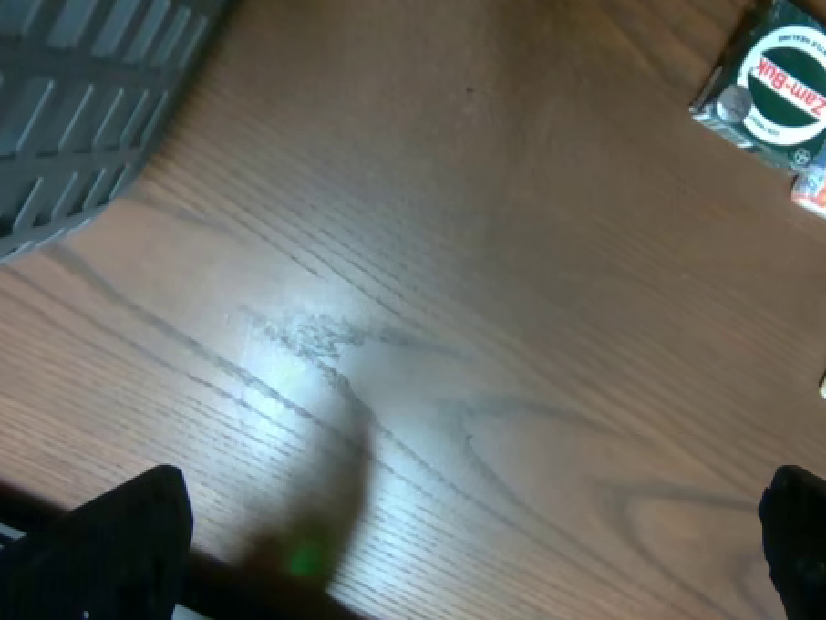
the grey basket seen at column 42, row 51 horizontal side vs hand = Left
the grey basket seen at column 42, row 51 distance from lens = 16.5 cm
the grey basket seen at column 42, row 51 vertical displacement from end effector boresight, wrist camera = Up: 6.1 cm
